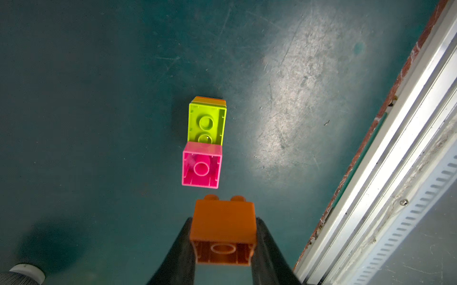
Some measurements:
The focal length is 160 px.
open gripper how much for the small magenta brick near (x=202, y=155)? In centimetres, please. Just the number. 3.4
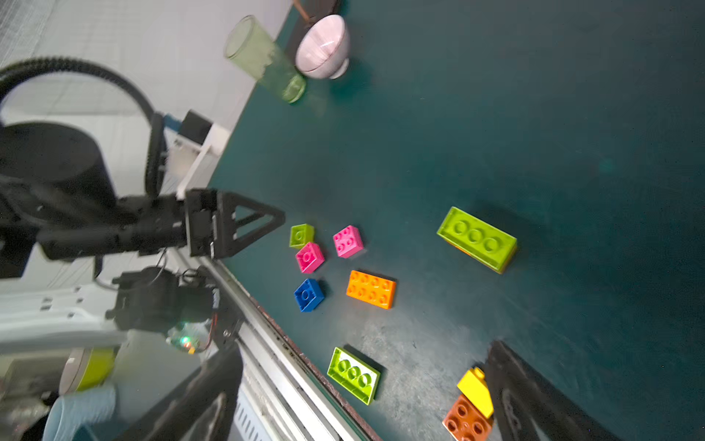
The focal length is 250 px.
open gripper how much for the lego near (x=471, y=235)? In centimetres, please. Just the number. 3.4
